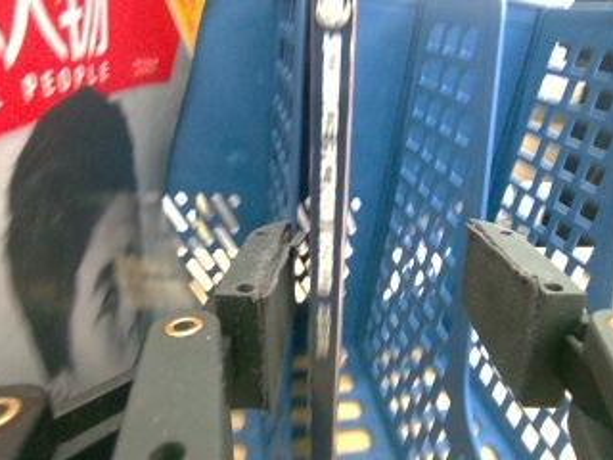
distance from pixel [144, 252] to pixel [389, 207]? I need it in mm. Around 154 mm.
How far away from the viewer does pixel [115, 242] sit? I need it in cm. Around 17.9 cm.
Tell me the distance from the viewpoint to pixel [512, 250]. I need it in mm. Around 85 mm.
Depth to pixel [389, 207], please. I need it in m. Around 0.279 m.
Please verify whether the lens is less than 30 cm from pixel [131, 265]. Yes.
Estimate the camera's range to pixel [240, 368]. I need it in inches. Around 2.9 in.
